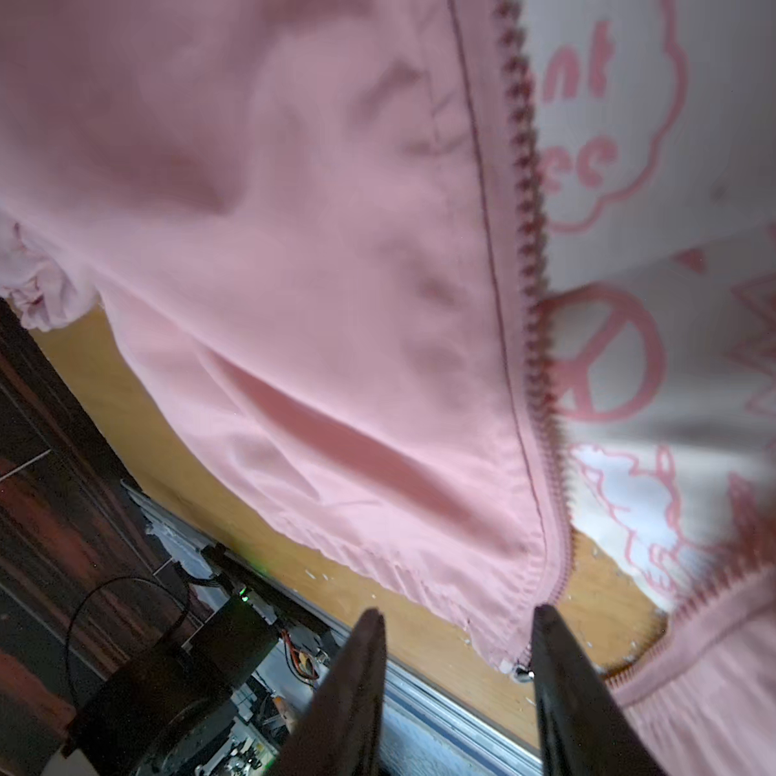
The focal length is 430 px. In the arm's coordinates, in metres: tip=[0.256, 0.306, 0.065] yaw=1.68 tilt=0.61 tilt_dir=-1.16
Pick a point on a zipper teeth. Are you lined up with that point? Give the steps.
Zipper teeth: at (516, 71)
Spot straight below the gripper: (538, 482)
Offset right in the image ≈ -0.013 m
Offset up in the image ≈ 0.093 m
Image right, in the arm's axes = (cos(yaw), sin(yaw)) = (cos(1.68), sin(1.68)) = (-0.109, 0.994)
Image up, in the arm's axes = (-sin(yaw), cos(yaw)) = (-0.994, -0.109)
Move = offset right · image right + offset up · image up = -0.013 · (-0.109, 0.994) + 0.093 · (-0.994, -0.109) = (-0.091, -0.023) m
New position = tip + move = (0.256, 0.306) + (-0.091, -0.023) = (0.165, 0.283) m
Length of the move = √((-0.091)² + (-0.023)²) = 0.094 m
Lined up (within 0.02 m)? 0.094 ≥ 0.02, so no
